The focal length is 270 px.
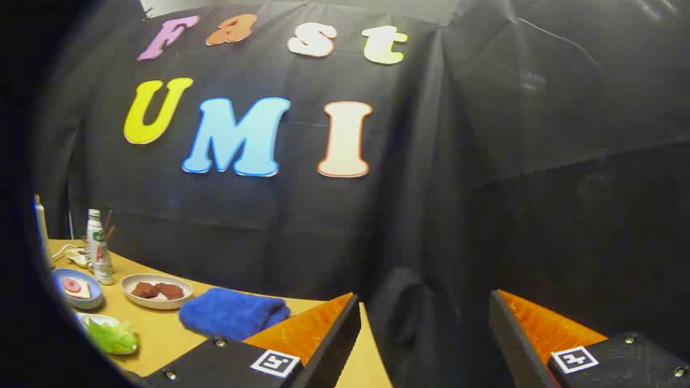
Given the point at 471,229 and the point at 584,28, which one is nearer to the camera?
the point at 584,28

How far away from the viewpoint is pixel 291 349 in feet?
0.28

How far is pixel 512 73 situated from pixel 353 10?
96.0 cm

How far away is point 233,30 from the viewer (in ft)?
3.05

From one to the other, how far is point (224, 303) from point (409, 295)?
0.58 m

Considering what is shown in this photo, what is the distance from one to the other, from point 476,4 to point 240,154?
0.99 metres

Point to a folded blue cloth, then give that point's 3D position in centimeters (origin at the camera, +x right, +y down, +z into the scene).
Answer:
(232, 311), at (-22.8, 24.1, 42.4)

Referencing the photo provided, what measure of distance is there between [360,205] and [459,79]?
0.57 metres

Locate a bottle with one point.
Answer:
[96,246]

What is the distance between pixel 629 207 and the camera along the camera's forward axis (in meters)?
0.18

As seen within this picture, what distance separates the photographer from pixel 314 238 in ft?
2.74

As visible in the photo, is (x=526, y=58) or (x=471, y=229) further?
(x=471, y=229)

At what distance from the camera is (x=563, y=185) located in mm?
304

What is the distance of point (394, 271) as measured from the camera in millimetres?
848

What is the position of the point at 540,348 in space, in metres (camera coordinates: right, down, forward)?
(0.065, 0.068, 0.062)

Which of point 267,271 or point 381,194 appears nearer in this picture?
point 267,271

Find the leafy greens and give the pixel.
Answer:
(112, 334)

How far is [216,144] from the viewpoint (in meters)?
0.83

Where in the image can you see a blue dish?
(77, 285)

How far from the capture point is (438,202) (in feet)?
2.50

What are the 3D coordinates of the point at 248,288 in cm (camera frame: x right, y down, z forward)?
(-32.7, 33.4, 77.1)
